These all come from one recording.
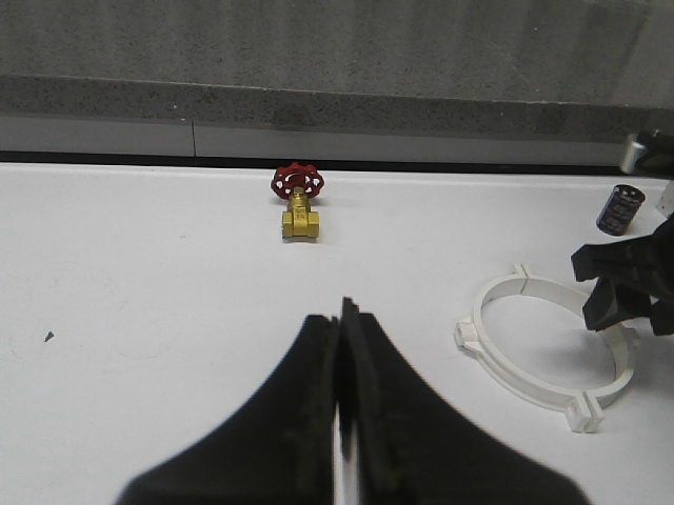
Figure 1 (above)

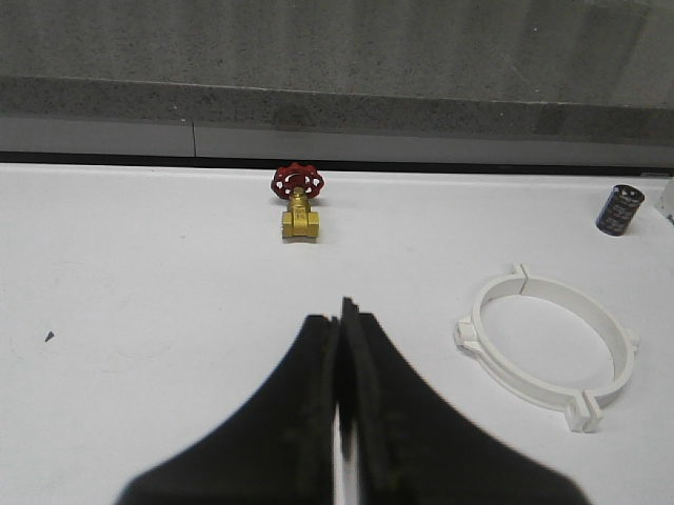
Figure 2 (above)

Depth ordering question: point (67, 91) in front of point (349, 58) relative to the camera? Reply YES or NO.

YES

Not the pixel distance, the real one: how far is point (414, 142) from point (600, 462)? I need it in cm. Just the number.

36.2

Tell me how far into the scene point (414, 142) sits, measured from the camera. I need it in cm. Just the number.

58.8

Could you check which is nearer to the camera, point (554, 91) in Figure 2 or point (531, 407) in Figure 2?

point (531, 407) in Figure 2

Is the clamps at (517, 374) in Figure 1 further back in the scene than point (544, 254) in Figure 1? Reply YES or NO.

NO

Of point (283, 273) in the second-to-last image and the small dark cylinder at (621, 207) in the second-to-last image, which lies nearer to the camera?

point (283, 273) in the second-to-last image

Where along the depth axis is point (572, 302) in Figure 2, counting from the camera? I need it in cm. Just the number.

45.1

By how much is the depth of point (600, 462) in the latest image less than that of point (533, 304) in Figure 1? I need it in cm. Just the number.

10.9

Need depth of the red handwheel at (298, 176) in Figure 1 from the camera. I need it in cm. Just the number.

50.6

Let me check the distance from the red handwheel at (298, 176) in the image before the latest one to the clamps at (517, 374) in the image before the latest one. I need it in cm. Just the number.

26.4

